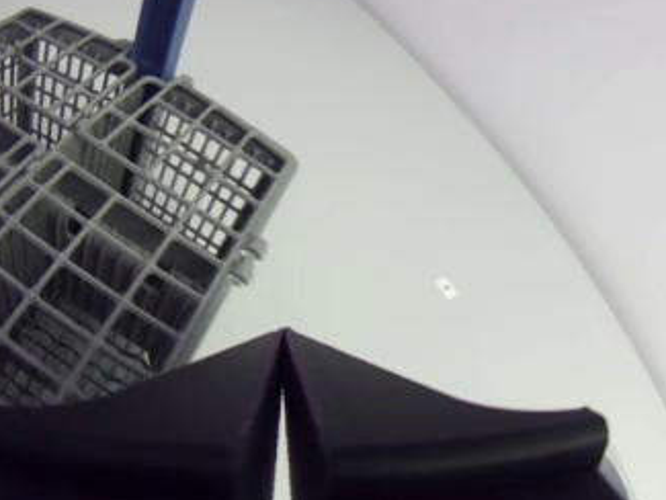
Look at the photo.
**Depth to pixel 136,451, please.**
1.5 in from the camera.

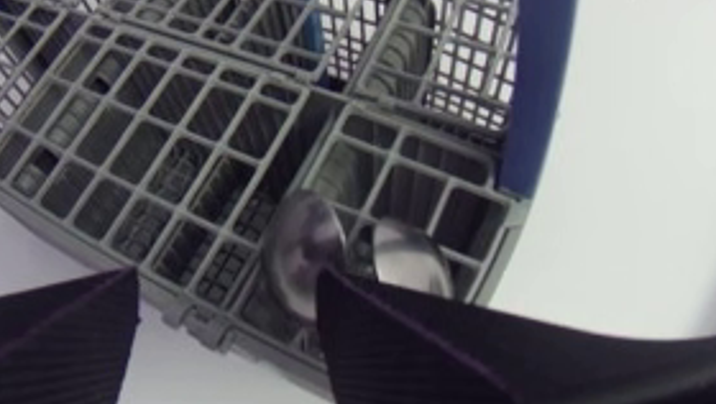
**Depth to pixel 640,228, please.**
10.7 in from the camera.

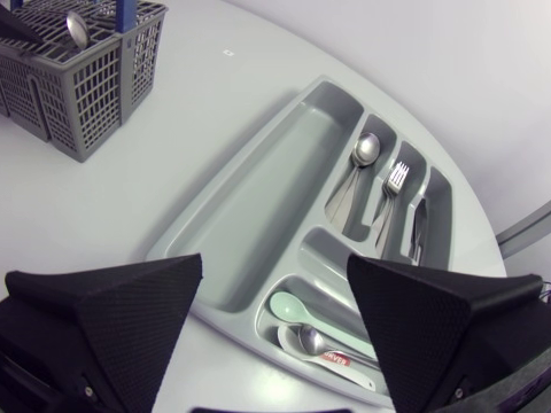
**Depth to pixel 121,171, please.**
8.9 in from the camera.

